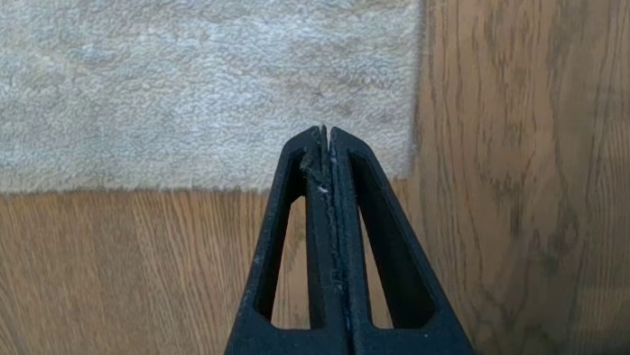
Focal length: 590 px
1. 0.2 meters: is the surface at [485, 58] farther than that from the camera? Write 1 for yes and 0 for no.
1
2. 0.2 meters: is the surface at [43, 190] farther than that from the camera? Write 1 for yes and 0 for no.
1
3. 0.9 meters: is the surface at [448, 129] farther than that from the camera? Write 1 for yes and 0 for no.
0
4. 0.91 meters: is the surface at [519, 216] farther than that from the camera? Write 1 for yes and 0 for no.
0
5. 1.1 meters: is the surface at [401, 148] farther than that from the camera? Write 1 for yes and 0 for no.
0
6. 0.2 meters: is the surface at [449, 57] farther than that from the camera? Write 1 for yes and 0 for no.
1
